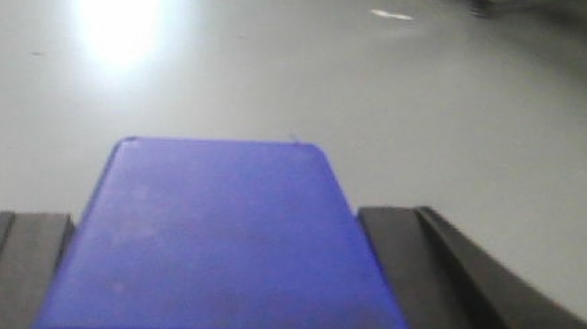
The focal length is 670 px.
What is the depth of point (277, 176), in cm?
11.0
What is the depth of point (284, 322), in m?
0.08
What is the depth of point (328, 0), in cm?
274.5
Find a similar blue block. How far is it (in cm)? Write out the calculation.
Position in the image: (218, 291)
Edges: (54, 278), (382, 278)
Span in pixels = 382 - 54 = 328 px
Actual span ≈ 4.1 cm
Depth = focal length × actual span / span in pixels = 670 × 4.1 / 328 = 8.4 cm
